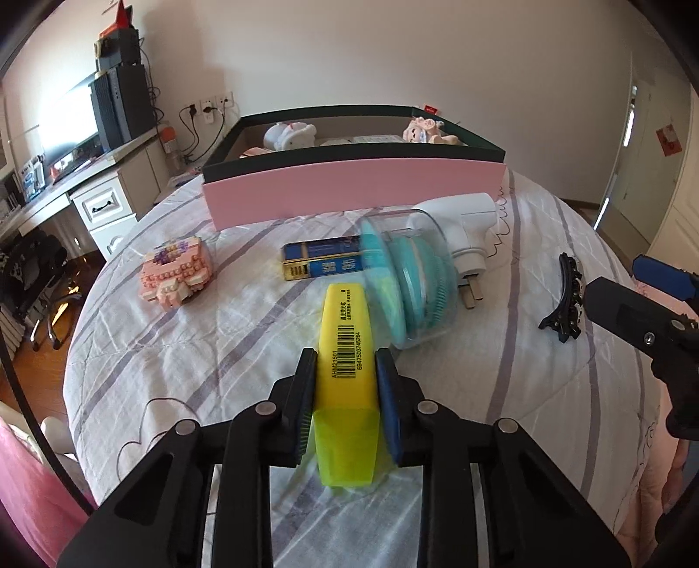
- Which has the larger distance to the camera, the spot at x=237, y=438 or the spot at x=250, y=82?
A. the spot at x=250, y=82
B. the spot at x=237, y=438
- A
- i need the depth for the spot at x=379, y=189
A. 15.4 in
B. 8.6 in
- B
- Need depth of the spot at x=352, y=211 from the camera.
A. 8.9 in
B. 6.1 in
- A
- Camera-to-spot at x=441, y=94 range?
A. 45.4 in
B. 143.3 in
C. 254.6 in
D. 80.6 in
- A
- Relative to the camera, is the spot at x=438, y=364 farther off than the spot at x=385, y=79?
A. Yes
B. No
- B
